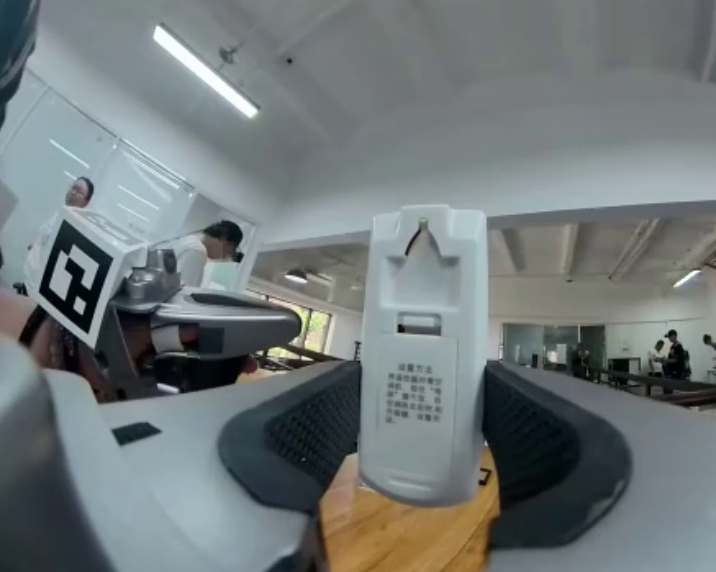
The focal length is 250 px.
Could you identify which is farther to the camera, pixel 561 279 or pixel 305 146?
pixel 561 279

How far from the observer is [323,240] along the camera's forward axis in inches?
110.53

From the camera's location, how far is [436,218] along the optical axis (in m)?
0.09

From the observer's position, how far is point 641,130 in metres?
0.81

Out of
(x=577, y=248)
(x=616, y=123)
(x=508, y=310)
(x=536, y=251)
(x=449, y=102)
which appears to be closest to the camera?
(x=616, y=123)

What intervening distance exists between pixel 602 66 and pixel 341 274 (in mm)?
7010

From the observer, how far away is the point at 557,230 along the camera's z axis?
3723 mm

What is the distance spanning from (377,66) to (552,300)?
22.250 ft

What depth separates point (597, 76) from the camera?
3.421 feet

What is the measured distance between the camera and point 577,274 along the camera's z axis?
5.05m

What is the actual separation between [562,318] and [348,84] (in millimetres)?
7074

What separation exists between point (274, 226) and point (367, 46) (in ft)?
8.47

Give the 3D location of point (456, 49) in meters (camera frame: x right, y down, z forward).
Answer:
(0.811, -2.241, 1.580)

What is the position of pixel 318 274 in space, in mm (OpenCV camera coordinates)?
(-1019, -285, 6586)

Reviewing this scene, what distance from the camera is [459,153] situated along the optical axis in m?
1.87

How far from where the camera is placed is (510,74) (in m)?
1.59

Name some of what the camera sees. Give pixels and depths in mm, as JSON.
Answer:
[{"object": "remote control", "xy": [423, 359], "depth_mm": 95}]

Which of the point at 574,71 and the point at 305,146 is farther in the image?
the point at 305,146
